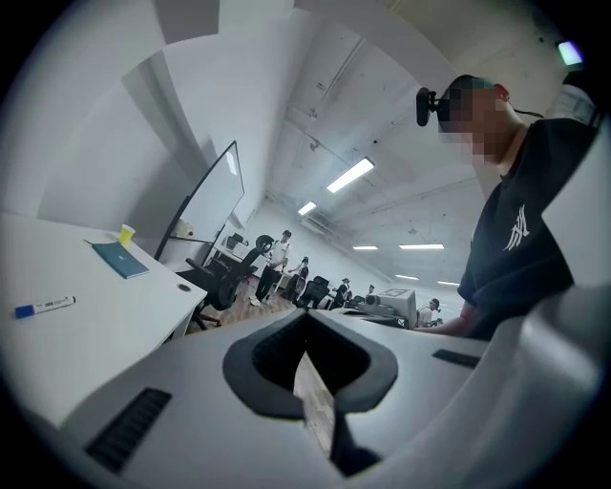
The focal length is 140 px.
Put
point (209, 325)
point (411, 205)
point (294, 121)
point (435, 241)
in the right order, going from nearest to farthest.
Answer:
point (209, 325)
point (294, 121)
point (411, 205)
point (435, 241)

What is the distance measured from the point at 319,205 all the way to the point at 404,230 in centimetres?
275.8

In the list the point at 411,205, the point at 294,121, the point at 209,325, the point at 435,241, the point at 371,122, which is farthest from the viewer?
the point at 435,241

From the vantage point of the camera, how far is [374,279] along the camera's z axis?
5.309 meters

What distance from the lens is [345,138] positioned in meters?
2.081

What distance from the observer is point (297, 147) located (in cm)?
263.4

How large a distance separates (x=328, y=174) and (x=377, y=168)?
3.568 ft

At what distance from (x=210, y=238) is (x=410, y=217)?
13.720 ft

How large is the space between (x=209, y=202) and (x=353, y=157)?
8.100 feet

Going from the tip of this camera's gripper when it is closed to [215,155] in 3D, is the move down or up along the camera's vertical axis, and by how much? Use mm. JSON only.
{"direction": "up", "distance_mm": 802}

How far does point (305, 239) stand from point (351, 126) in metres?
3.889

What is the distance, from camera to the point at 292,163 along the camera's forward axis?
10.444 feet

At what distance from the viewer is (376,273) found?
17.637 ft

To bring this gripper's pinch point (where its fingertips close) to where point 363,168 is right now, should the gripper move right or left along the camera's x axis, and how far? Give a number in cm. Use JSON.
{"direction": "right", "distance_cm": 86.6}

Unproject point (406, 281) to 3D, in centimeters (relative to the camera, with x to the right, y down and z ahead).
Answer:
(426.6, 172.8, 526.3)

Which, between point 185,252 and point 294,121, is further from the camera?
point 294,121

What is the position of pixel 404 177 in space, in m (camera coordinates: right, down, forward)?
(1.849, -1.191, 2.260)

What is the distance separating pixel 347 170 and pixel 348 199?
1566 millimetres

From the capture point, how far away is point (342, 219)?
4.853m

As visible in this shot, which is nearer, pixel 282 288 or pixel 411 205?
pixel 411 205

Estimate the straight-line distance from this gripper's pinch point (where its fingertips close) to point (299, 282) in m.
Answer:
3.962

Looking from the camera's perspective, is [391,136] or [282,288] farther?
[282,288]

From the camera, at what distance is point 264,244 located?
138.7cm

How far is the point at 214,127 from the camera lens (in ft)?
2.580

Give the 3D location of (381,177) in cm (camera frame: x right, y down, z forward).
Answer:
(150.7, -126.5, 253.6)

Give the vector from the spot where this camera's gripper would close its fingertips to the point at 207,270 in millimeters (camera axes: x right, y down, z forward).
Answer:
(-794, 189, 905)

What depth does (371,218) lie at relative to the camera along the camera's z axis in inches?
158.29
